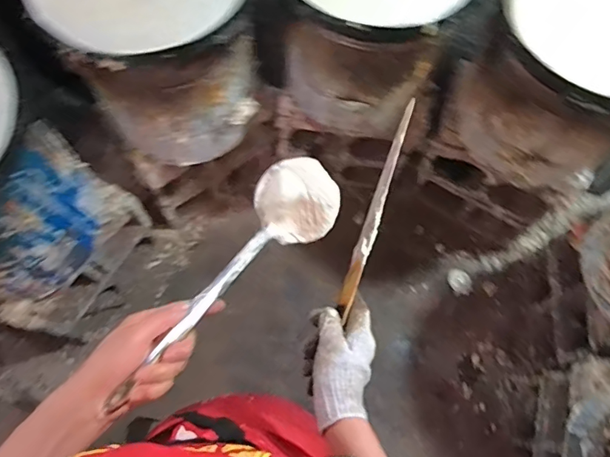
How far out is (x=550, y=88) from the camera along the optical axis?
90.7cm

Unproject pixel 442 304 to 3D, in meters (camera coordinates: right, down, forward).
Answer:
(0.480, 0.266, 1.695)

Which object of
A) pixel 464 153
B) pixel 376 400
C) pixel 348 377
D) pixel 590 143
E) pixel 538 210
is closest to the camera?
pixel 348 377

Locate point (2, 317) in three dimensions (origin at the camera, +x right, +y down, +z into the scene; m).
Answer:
(-0.667, 0.196, 1.071)

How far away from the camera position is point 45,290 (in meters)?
1.069

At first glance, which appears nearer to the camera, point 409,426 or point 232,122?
point 232,122

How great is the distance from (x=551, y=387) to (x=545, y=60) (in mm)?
945

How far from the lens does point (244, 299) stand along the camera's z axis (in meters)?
1.616

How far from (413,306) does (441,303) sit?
97 millimetres

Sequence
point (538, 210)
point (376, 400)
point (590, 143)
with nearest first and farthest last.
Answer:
point (590, 143), point (538, 210), point (376, 400)

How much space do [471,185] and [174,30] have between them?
106.2 cm

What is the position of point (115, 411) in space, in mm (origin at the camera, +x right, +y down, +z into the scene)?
(-181, 174, 462)

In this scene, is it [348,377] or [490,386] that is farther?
[490,386]

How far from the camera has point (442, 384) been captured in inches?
64.18

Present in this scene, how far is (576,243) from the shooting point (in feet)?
4.068

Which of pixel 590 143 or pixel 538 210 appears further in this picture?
pixel 538 210

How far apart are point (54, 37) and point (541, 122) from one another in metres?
0.922

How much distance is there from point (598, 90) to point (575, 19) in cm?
13.8

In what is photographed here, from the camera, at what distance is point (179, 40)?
0.824 metres

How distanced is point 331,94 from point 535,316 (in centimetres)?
111.4

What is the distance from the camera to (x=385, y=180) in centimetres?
67.1

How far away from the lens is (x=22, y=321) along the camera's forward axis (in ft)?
3.590

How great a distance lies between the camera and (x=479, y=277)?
67.25 inches
